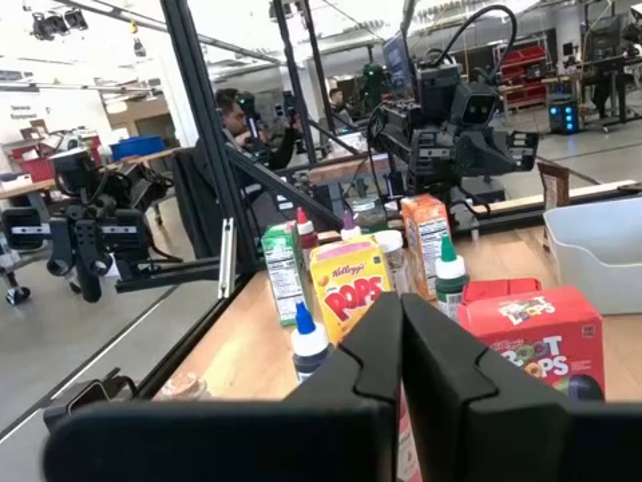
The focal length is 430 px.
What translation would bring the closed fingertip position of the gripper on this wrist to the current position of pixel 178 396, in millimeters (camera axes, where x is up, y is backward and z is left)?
(-114, -273, 141)

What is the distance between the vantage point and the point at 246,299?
71.0 centimetres

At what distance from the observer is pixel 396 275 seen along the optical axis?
0.480 metres

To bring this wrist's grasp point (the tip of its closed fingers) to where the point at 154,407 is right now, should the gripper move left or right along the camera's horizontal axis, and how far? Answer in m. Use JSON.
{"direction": "left", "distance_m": 0.034}

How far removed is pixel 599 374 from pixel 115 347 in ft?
9.714

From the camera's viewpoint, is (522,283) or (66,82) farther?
(66,82)

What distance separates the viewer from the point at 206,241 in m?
2.420

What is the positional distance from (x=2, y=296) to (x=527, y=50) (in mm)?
6460

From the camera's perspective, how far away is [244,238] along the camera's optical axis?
2.660 ft

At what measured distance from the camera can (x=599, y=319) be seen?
0.222 metres

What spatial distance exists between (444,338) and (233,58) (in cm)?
522.3

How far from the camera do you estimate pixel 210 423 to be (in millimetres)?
35

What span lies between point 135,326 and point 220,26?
3.207 m

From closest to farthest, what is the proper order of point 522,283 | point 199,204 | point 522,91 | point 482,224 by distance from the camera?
point 522,283, point 482,224, point 199,204, point 522,91

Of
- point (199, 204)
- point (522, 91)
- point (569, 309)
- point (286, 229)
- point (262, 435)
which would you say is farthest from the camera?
point (522, 91)

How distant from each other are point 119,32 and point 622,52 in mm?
5892

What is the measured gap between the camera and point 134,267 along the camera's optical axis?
0.894 meters

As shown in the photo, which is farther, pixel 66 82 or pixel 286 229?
pixel 66 82

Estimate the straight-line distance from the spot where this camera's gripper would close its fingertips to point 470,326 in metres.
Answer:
0.154

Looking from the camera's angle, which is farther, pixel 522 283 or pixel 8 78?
pixel 8 78

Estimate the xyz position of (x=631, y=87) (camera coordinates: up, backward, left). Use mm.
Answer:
(2054, -5396, -4161)

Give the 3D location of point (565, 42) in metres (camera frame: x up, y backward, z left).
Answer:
(2.464, -5.070, -3.021)

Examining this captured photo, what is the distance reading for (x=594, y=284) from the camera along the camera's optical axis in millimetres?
408

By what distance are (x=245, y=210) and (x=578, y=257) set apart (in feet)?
1.849

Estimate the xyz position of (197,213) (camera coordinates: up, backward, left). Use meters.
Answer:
(0.147, -2.384, 0.652)

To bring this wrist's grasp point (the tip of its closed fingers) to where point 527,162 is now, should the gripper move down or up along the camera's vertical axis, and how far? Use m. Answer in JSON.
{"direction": "up", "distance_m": 0.125}

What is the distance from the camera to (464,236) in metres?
0.733
